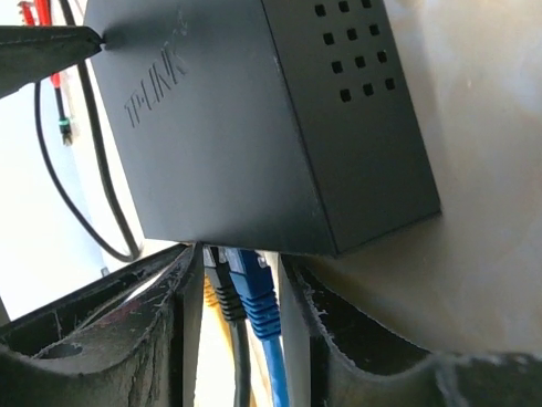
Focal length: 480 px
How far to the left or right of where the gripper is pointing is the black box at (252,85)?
0.4 centimetres to the right or so.

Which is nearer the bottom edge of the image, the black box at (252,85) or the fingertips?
The fingertips are closer to the bottom edge than the black box at (252,85).

